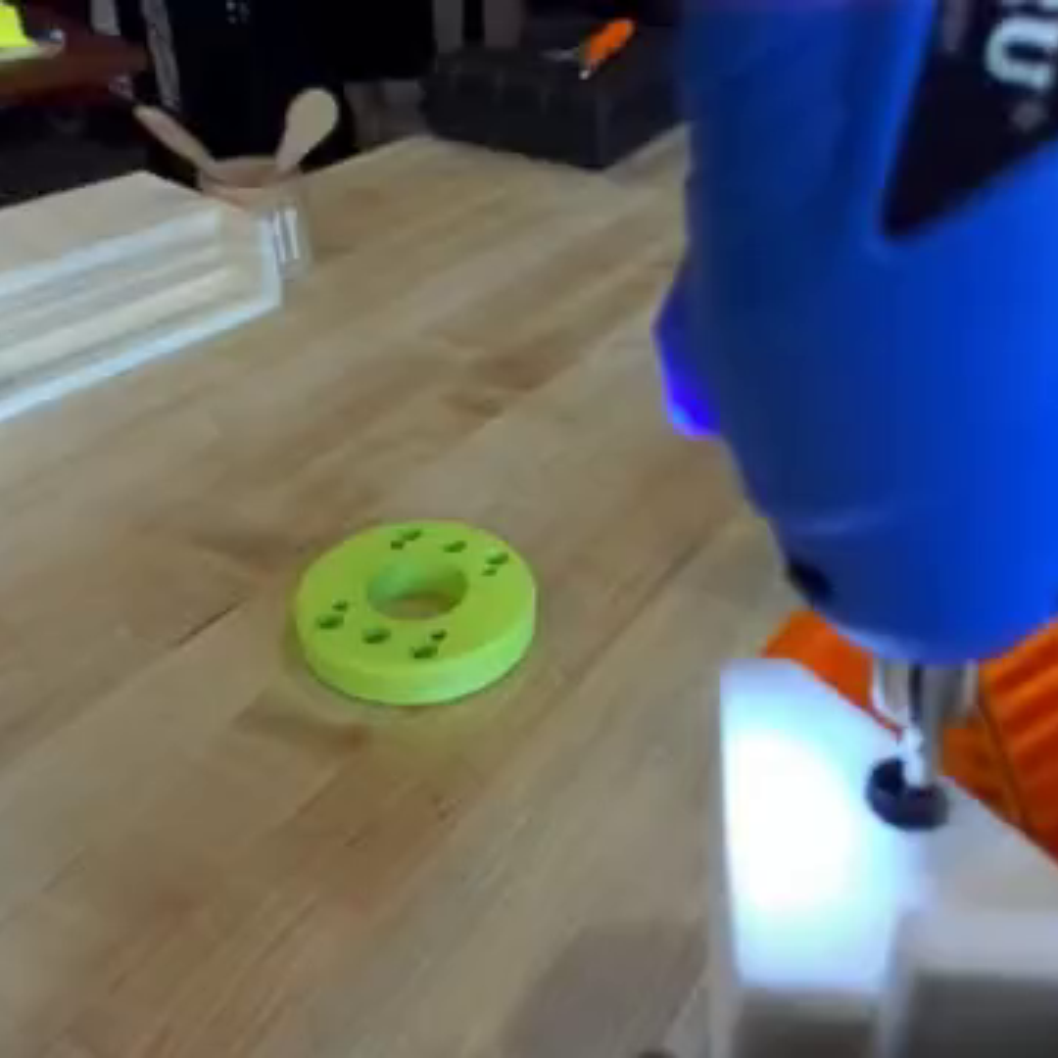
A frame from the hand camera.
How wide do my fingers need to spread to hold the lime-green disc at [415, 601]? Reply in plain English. A grasp on the lime-green disc at [415, 601] requires a jaw opening of about 0.09 m.
